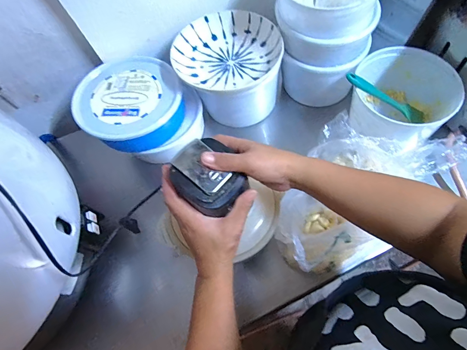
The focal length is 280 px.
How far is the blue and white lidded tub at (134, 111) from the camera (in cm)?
60.2
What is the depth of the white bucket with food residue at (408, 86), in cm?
62.8
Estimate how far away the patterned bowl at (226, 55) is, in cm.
59.2
